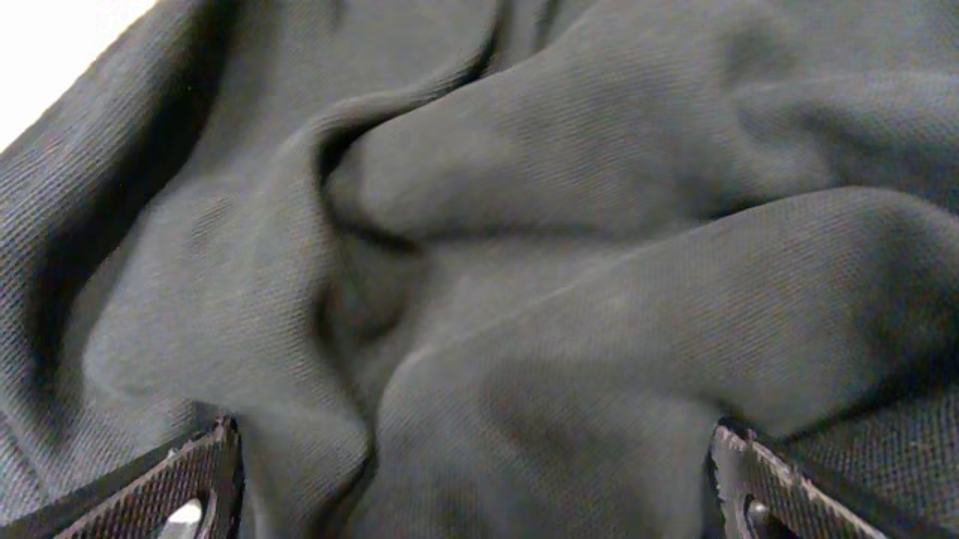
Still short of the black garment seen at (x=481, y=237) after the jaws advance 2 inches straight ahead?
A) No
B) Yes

A

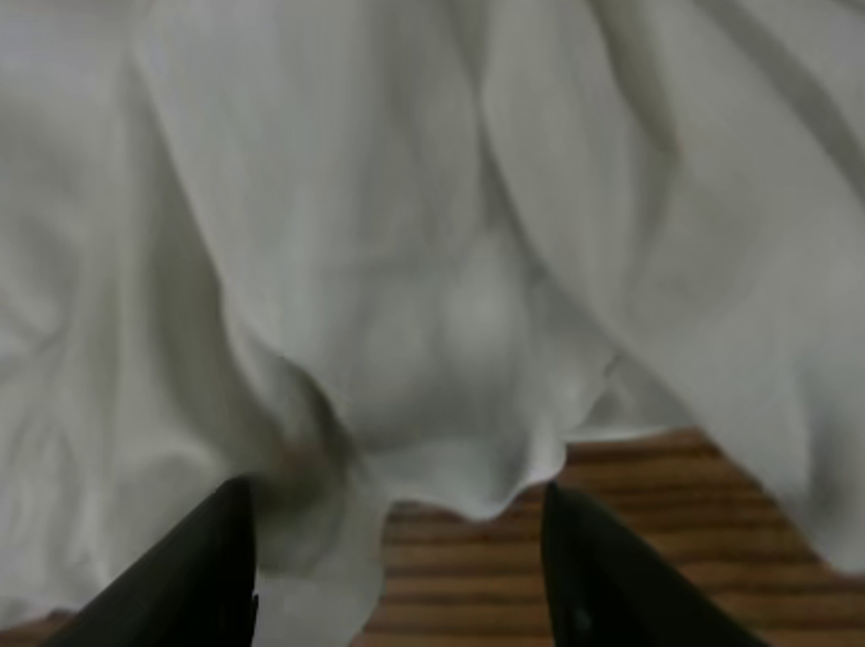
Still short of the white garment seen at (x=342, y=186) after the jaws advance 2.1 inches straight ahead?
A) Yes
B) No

B

